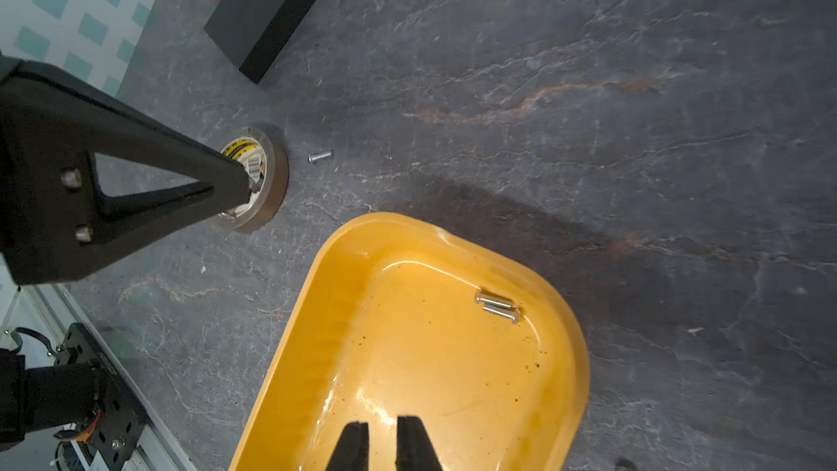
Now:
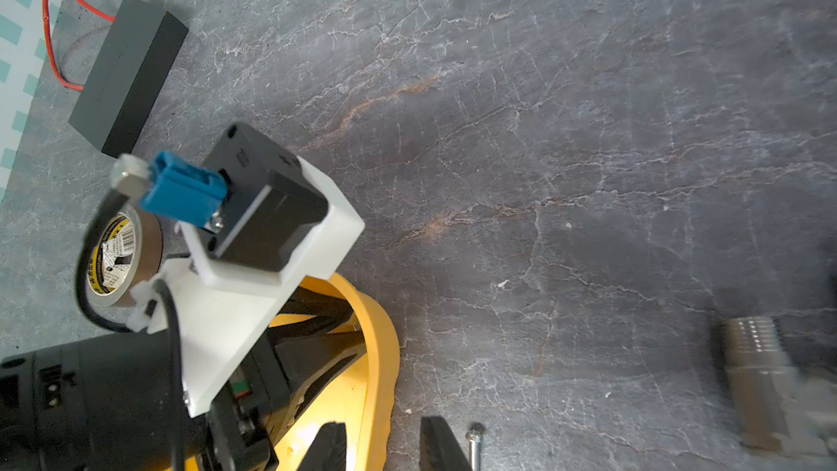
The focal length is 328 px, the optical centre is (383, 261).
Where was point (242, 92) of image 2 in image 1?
[404, 40]
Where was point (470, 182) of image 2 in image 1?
[678, 209]
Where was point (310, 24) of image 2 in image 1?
out of view
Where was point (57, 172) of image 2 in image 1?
[178, 78]
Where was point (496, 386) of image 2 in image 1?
[659, 432]
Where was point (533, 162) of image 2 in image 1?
[770, 208]
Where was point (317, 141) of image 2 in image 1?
[488, 116]
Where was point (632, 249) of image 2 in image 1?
out of view
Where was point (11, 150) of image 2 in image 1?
[129, 43]
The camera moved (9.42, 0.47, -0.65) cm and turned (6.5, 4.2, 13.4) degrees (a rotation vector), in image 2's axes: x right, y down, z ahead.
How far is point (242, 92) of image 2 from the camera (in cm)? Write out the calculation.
Match in image 1: (404, 40)
Lens distortion: small, but non-square pixels can throw off triangulation
Depth by eye ≈ 31.7 cm
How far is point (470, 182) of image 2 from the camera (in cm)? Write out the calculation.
Match in image 1: (678, 209)
Lens distortion: small
With the camera's turn undone = (678, 209) rotated by (-6.5, -4.2, -13.4) degrees = (618, 189)
Parallax in x = 618 − 470 = 148 px
Pixels from centre = 618 − 383 = 235 px
Depth = (focal length × move right − pixels from centre × move ahead) / parallax = (328 × 9.42 − 235 × (-0.65)) / 148 = (3089.76 − (-152.75)) / 148 = 3242.51 / 148 = 21.9 cm
